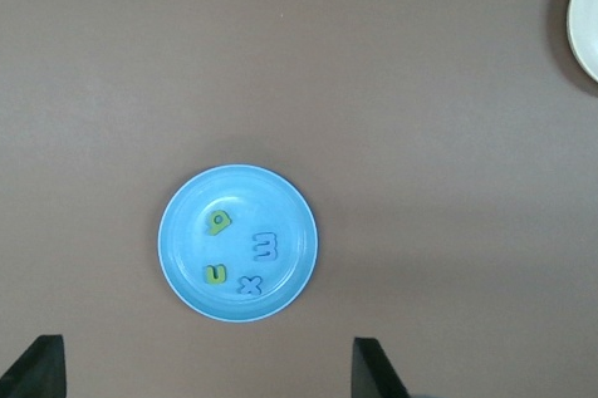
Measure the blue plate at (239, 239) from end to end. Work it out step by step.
Real size ~ 19.9 cm
Endpoints: (158, 243), (317, 243)
Size in pixels = 317 - 158 = 159 px
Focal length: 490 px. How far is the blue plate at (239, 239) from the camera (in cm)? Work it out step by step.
Depth = focal length * real size / size in pixels = 490 * 19.9 / 159 = 61.3 cm
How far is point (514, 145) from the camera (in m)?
0.63
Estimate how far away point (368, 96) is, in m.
0.63
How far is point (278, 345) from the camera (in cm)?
64.1
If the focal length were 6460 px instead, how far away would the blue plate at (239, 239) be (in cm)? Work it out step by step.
Depth = focal length * real size / size in pixels = 6460 * 19.9 / 159 = 808.5 cm
